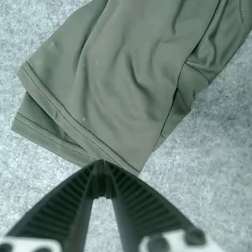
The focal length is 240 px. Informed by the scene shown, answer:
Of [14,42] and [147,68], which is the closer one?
[147,68]

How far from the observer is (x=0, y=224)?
262 mm

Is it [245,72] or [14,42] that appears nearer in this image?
[245,72]

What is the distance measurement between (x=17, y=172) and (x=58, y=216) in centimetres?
19.4

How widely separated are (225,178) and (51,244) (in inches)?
7.71

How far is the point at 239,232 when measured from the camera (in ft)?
0.75

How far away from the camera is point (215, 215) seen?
9.09 inches

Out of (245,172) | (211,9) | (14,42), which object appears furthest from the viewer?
(14,42)

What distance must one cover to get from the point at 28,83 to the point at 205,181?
7.87 inches

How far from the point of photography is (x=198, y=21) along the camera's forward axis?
206mm

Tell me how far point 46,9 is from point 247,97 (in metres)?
0.22

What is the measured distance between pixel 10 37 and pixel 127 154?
17.5 cm

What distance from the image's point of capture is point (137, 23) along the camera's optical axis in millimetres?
215

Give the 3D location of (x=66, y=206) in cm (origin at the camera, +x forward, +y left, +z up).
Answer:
(9.4, 2.3, -3.2)

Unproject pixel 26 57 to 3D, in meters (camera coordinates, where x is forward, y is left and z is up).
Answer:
(0.250, 0.106, 0.072)

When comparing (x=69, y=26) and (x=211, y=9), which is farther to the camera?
(x=69, y=26)

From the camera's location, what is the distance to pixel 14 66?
0.826ft

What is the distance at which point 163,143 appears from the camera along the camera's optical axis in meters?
0.23

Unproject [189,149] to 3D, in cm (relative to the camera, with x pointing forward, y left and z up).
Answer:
(23.2, -6.2, -2.3)

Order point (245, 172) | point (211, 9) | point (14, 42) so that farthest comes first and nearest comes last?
point (14, 42)
point (245, 172)
point (211, 9)

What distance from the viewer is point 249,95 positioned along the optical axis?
0.22 metres

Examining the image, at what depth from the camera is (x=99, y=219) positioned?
24.7 centimetres

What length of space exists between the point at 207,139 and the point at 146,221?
160mm
